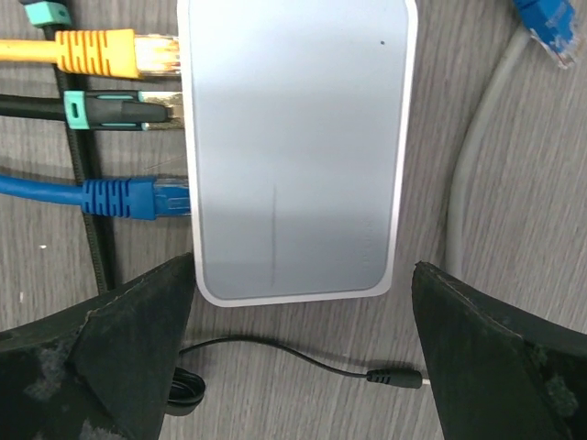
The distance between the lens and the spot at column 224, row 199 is twelve centimetres.
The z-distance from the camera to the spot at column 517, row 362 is seven centimetres.
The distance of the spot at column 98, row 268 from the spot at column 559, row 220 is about twenty centimetres.
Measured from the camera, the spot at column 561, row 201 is eighteen centimetres away.
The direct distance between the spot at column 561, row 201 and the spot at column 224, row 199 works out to fifteen centimetres.
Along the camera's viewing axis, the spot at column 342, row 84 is twelve centimetres out.
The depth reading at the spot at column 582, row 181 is seventeen centimetres.
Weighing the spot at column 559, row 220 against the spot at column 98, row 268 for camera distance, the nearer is the spot at column 98, row 268.
